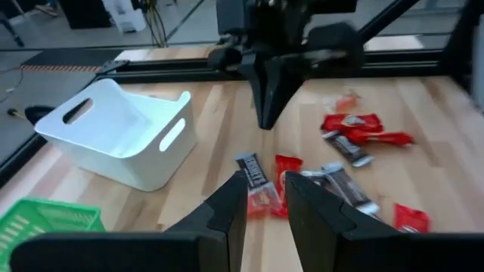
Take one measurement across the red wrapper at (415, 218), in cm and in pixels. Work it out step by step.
Real span ≈ 3.4 cm
Opposite edges: (395, 217), (429, 219)
Apparent span = √((429 - 395)² + (219 - 217)²) = 34 px
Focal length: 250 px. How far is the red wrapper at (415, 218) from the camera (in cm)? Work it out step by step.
Depth = focal length × real span / apparent span = 250 × 3.4 / 34 = 25.0 cm
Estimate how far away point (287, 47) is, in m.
0.27
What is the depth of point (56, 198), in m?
0.34
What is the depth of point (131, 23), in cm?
320.1
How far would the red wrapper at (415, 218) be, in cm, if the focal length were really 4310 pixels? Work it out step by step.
Depth = focal length × real span / apparent span = 4310 × 3.4 / 34 = 431.0 cm
